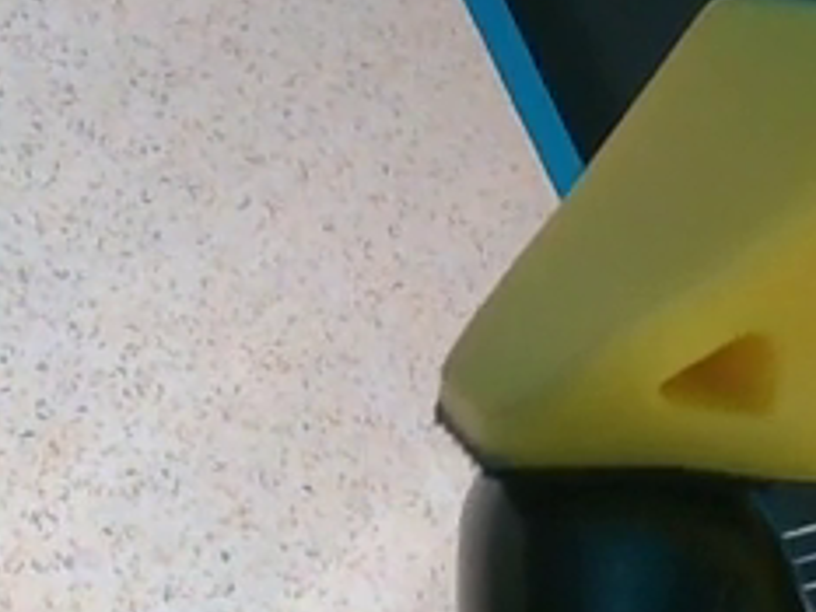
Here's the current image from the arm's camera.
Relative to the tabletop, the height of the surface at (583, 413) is 0.279 meters.
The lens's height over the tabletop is 0.314 meters.
